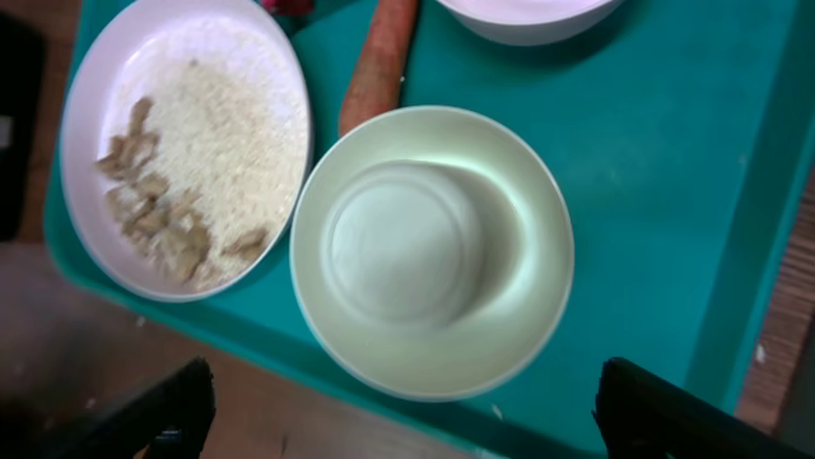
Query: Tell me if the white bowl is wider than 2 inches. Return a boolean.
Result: True
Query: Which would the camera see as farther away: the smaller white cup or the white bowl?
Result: The white bowl.
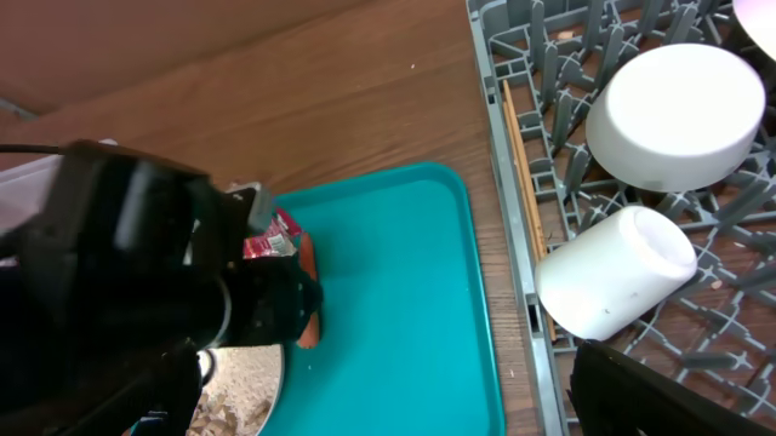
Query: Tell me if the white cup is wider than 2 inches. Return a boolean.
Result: True
